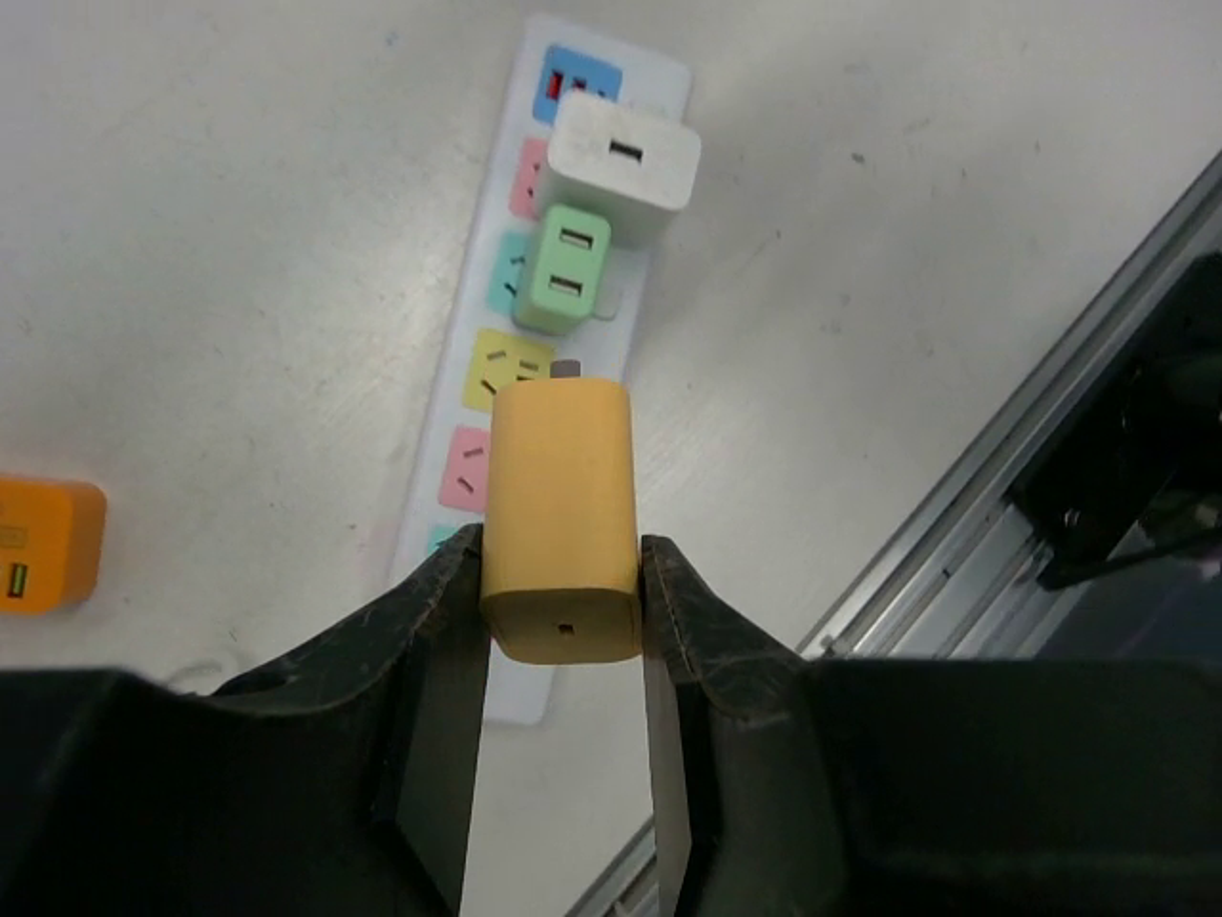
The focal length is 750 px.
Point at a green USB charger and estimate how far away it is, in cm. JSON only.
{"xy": [558, 295], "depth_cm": 27.4}
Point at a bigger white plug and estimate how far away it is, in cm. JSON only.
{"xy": [621, 163], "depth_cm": 26.8}
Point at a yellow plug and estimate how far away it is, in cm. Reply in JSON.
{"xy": [558, 593], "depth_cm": 12.1}
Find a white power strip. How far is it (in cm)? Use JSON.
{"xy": [489, 352], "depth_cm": 31.3}
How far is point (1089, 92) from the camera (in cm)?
41.8
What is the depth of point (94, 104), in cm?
30.3
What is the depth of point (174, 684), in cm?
31.5
